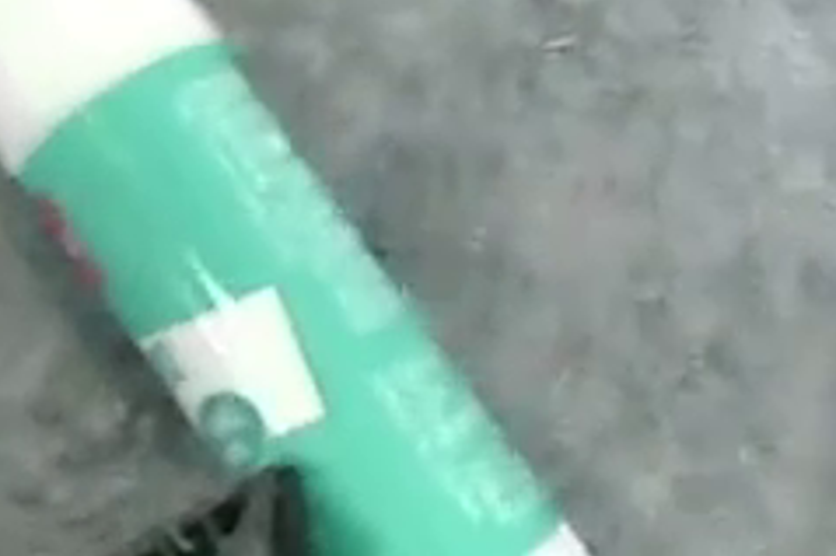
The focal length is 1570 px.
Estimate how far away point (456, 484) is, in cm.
12.3
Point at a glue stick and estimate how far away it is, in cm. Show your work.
Pixel: (246, 274)
Opposite edges: (156, 369), (355, 227)
Size in the image = sqrt((355 - 156)**2 + (369 - 227)**2) = 244 px
True size ~ 2.0 cm
Depth = focal length * true size / size in the image = 1570 * 2.0 / 244 = 12.9 cm
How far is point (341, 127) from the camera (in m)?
0.145
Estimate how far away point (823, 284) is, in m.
0.150
